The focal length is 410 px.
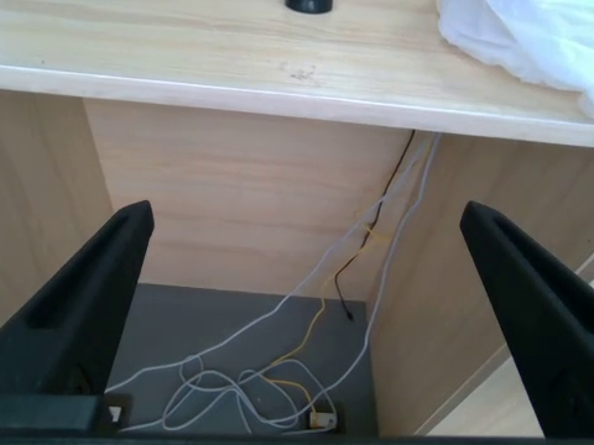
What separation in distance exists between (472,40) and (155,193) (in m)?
0.853

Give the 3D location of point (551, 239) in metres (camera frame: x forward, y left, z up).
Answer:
(0.537, -0.326, -0.022)

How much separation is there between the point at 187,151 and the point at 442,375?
727mm

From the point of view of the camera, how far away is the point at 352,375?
1195 millimetres

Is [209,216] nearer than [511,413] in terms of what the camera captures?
No

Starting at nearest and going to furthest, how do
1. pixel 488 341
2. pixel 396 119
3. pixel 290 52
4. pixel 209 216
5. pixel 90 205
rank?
pixel 396 119, pixel 290 52, pixel 488 341, pixel 90 205, pixel 209 216

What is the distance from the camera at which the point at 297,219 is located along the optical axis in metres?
1.108

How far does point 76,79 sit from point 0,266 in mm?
519

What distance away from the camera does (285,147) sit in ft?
3.105

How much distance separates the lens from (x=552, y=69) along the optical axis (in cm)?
32.2

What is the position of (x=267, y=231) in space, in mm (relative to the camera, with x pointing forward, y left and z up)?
(1147, 81, -27)

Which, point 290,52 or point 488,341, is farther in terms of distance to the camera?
point 488,341

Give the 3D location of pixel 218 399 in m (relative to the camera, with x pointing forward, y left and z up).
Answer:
(1.114, 0.217, -0.491)

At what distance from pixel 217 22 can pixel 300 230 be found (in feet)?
2.584

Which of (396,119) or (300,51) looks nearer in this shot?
(396,119)

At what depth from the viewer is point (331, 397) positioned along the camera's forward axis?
45.28 inches

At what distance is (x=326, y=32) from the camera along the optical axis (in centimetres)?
40.0

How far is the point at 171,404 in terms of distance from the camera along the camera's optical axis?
1095 mm

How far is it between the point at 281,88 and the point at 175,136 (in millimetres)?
696

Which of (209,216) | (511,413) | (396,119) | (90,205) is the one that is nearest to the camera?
(396,119)

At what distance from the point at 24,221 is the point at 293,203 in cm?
60.0

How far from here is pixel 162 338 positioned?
121.7 cm

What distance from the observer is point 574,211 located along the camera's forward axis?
1.654 ft
